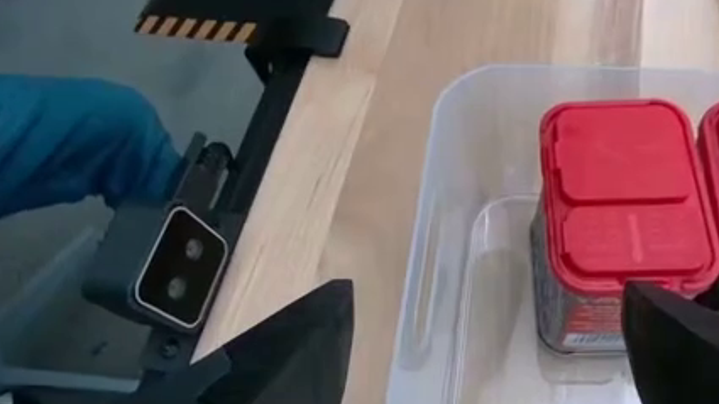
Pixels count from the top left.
The red lid near <630, 229>, left of the hand or right of it? Pretty sure it's right.
Along the line the hand is pointing, how far ahead of the fingertips does the red lid near <630, 229> lie in mm? No need to be exact. 47 mm ahead.
